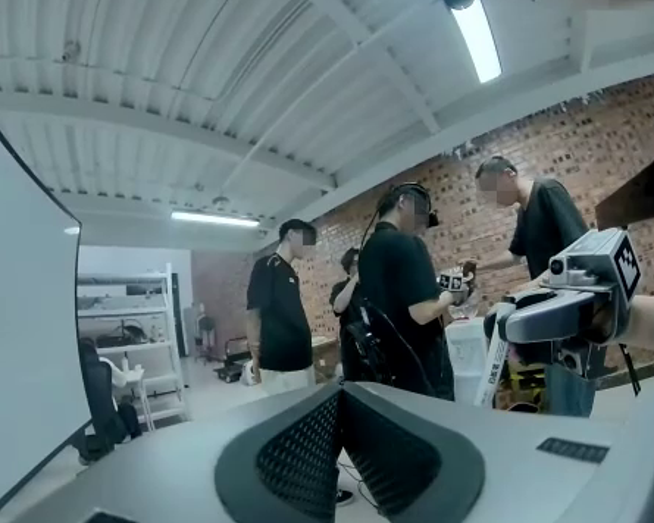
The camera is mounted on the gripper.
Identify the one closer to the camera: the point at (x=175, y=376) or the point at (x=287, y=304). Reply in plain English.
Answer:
Between the point at (x=287, y=304) and the point at (x=175, y=376), the nearer to the camera turns out to be the point at (x=287, y=304).
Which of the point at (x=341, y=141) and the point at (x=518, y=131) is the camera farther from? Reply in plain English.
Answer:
Of the point at (x=341, y=141) and the point at (x=518, y=131), the more remote from the camera is the point at (x=341, y=141).
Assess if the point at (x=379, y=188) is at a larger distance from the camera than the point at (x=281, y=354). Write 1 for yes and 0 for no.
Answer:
1
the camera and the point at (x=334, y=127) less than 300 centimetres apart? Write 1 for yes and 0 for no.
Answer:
1
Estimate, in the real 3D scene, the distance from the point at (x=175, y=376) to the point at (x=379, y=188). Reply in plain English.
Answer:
The distance from the point at (x=175, y=376) to the point at (x=379, y=188) is 362 centimetres.
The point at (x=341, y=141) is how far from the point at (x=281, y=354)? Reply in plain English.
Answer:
The actual distance between the point at (x=281, y=354) and the point at (x=341, y=141) is close to 233 centimetres.
